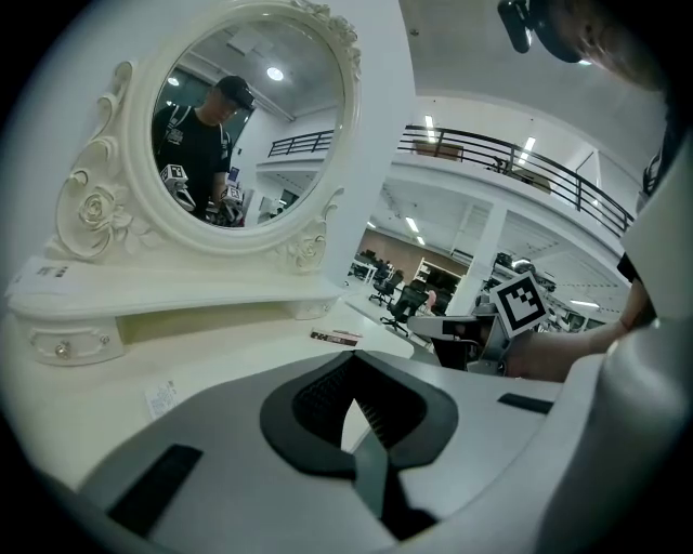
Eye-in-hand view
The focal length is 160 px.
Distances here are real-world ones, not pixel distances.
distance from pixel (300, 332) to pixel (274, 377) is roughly 35.4 cm
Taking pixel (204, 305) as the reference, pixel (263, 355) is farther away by 6.3 cm.
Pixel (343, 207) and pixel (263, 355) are 52.6 cm apart.
